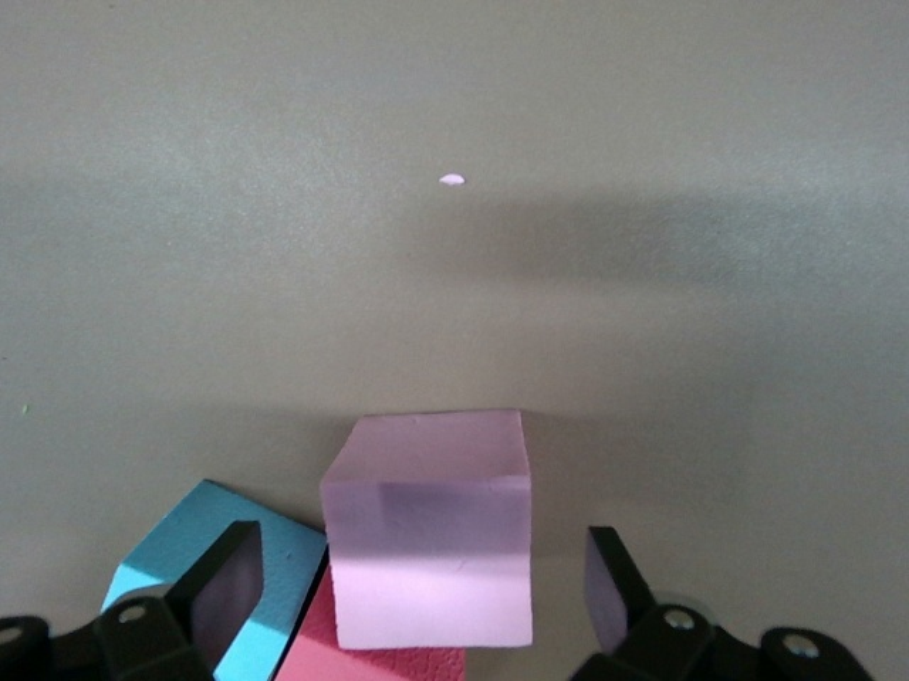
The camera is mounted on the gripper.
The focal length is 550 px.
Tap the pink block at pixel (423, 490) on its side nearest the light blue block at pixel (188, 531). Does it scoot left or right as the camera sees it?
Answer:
Right
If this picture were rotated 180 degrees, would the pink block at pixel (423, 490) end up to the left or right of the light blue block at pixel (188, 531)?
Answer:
Left
